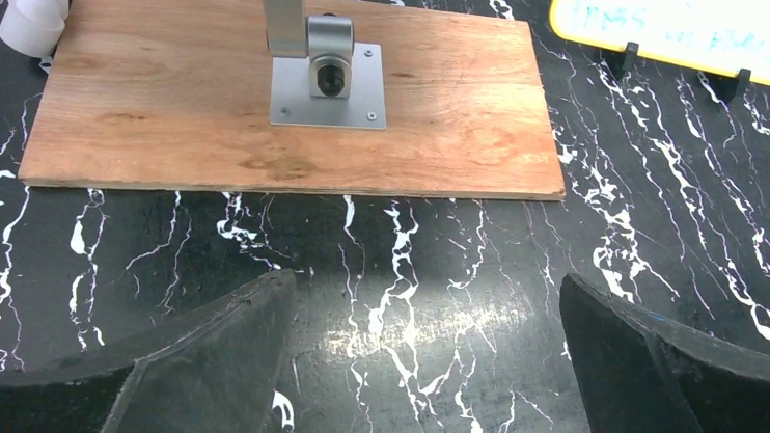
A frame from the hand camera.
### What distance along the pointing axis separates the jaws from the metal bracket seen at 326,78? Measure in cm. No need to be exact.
24 cm.

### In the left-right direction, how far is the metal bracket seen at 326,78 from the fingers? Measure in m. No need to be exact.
0.08 m left.

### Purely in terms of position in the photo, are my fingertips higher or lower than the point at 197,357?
Higher.

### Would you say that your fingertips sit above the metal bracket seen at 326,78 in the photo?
No.

